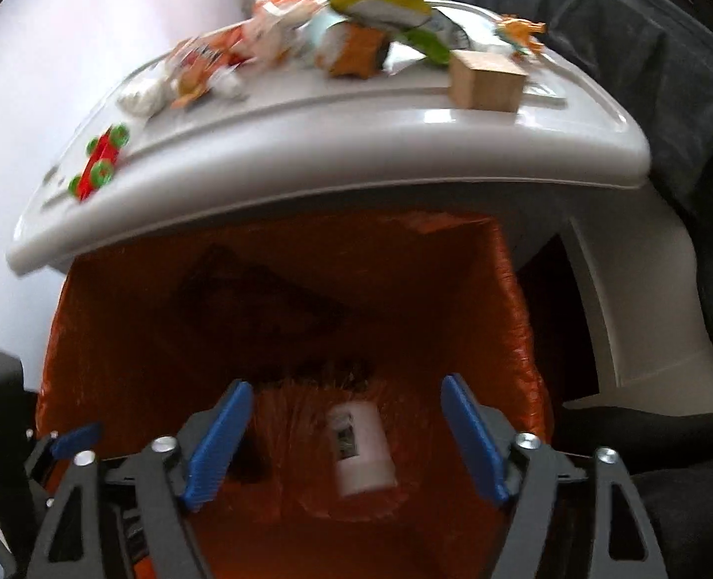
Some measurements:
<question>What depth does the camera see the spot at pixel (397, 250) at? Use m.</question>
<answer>About 0.203 m from the camera.</answer>
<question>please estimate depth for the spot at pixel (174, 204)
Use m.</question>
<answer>Approximately 0.153 m.</answer>
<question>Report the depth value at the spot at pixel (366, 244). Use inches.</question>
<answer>Close to 7.8 in.</answer>
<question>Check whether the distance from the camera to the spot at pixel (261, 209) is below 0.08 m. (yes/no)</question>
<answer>no</answer>
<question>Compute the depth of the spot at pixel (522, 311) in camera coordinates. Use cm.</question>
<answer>14.7 cm, roughly.</answer>
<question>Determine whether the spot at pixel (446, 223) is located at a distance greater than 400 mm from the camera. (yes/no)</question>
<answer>no</answer>
